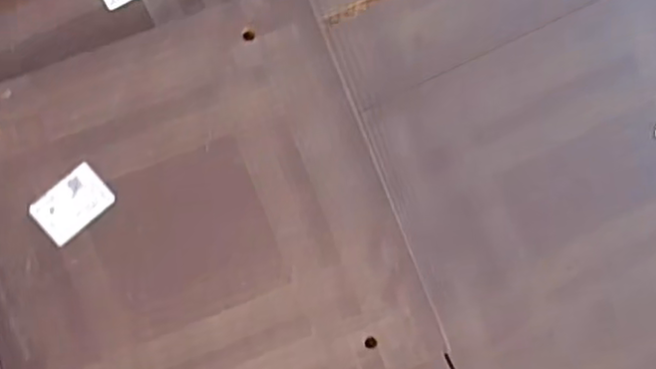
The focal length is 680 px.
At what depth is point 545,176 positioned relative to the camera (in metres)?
0.650

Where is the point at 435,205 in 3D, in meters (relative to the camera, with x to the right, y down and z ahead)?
(0.092, 0.020, 0.615)

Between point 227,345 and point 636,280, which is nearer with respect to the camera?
point 227,345

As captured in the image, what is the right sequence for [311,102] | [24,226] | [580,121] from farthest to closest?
[580,121] → [311,102] → [24,226]

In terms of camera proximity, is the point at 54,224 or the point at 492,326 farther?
the point at 492,326

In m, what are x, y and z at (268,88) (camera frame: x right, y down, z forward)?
(-0.053, -0.081, 0.586)

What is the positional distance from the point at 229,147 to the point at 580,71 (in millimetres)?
338

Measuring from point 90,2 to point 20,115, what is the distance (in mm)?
118

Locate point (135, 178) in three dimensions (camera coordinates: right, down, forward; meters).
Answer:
(-0.162, -0.005, 0.555)

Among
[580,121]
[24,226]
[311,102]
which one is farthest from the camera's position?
[580,121]

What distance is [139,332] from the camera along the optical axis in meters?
0.542

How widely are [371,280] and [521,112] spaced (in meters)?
0.216

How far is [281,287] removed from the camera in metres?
0.570

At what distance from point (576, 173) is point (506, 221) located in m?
0.084

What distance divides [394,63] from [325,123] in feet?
0.295

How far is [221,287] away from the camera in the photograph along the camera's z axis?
563 millimetres

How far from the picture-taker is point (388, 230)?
594mm

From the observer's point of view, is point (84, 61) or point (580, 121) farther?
point (580, 121)

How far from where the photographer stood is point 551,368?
644 millimetres

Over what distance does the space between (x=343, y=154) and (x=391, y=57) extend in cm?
10.3

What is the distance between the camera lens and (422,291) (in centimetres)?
59.6

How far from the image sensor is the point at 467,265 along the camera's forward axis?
617mm

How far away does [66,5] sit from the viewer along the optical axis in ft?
1.897
